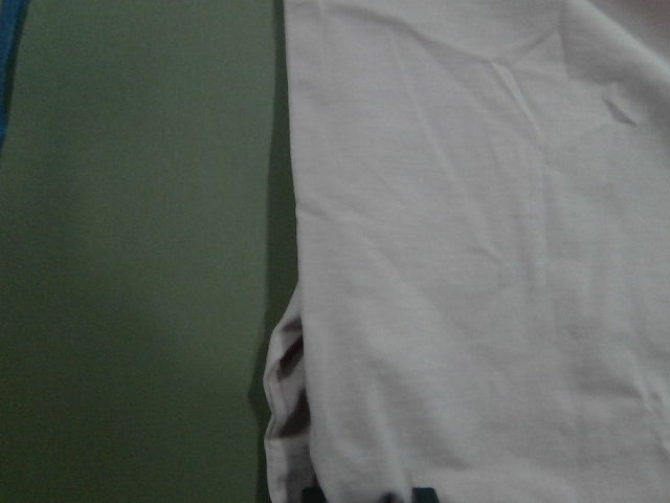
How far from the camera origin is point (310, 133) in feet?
0.583

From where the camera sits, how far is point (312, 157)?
6.93 inches

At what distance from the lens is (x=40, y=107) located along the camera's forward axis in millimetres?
169

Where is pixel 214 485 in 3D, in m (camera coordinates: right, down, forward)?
(-0.039, 0.075, 0.158)

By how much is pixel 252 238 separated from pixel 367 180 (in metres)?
0.046

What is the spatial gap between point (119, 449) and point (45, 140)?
106mm

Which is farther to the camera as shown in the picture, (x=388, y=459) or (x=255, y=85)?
(x=255, y=85)

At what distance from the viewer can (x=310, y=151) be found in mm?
176

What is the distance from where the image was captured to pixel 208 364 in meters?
0.163

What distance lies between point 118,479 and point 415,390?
99 millimetres

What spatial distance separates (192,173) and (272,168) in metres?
0.028

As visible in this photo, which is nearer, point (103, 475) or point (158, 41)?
point (103, 475)

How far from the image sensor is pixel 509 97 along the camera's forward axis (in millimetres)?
191

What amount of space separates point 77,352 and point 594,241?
0.188 meters

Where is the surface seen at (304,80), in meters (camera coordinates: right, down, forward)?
(-0.012, -0.065, 0.181)

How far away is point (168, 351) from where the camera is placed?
0.531ft

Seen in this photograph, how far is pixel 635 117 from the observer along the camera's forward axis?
0.196 metres

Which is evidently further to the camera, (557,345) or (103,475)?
(557,345)

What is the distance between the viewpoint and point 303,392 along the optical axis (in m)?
0.161

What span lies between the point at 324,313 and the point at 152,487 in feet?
0.255

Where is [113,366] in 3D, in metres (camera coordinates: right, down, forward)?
(-0.072, 0.037, 0.159)
